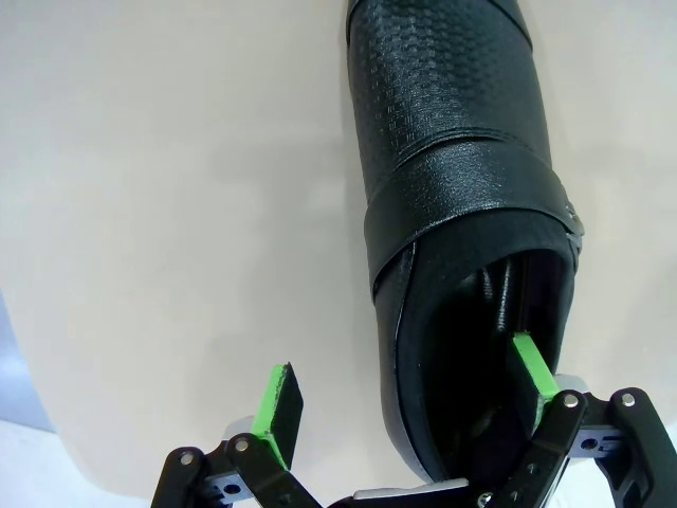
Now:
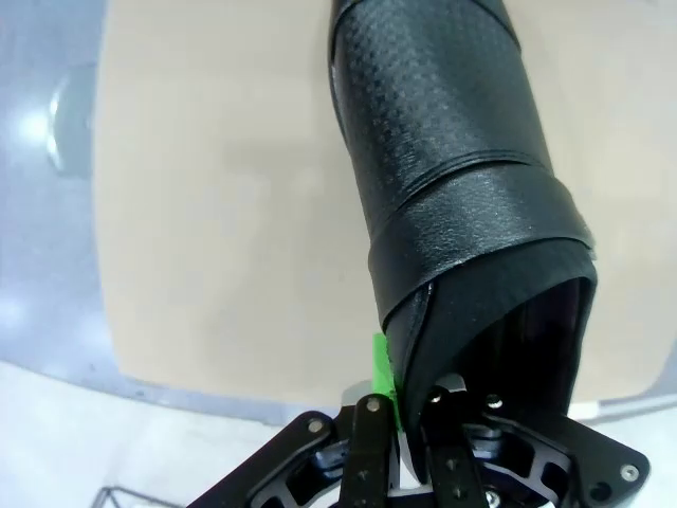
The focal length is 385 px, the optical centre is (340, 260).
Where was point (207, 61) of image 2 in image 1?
[71, 142]
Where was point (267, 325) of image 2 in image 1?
[215, 439]
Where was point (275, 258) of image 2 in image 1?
[203, 370]
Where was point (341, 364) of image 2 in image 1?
[312, 469]
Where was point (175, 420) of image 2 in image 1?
hidden
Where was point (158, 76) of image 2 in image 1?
[28, 170]
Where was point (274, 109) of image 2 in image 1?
[155, 189]
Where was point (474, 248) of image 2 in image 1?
moved
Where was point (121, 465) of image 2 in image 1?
out of view
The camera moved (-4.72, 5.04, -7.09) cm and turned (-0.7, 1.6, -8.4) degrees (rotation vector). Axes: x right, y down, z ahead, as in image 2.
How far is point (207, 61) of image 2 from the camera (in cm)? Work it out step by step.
In image 1: (71, 142)
Lens distortion: too large to triangulate
Depth by eye ~ 23.2 cm
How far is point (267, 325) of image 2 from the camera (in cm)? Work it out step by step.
In image 1: (215, 439)
Lens distortion: too large to triangulate
Depth by eye ~ 29.6 cm
